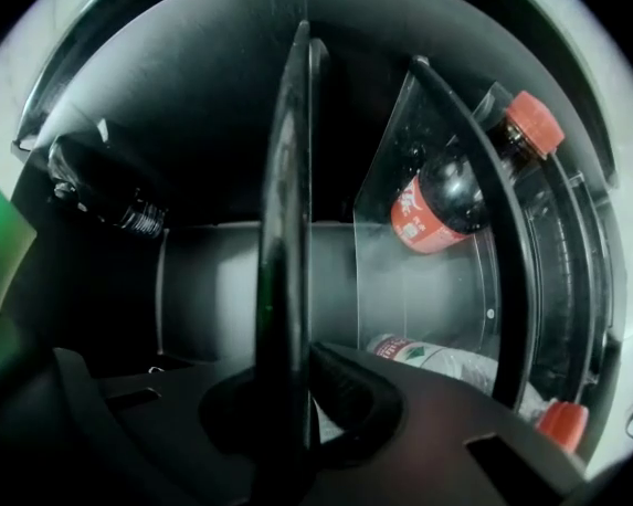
I want to know how far the point at x=358, y=273 is from the camera. Reply in plain English.
=> Looks like 277 mm.
Say the depth of the point at x=217, y=357. Reply in plain English.
=> I'd estimate 254 mm.
What is the depth value of the point at x=190, y=336? Reply in plain English.
=> 261 mm or so.
Measure the straight-line distance from the point at x=158, y=278 to the point at x=339, y=307. Reply in plain English.
=> Roughly 391 mm.
From where this photo was taken, how far away is the point at x=179, y=280? Reply in plain English.
=> Roughly 285 mm.
If I'm looking through this camera, how far away is the point at x=252, y=256? Reply in plain English.
=> That's 300 mm.
The point at x=158, y=278 is how far from the camera? Reply in plain English.
=> Approximately 279 mm.
I want to know how far the point at x=339, y=307 is from the camera. Reply in plain English.
=> Estimated at 270 mm.
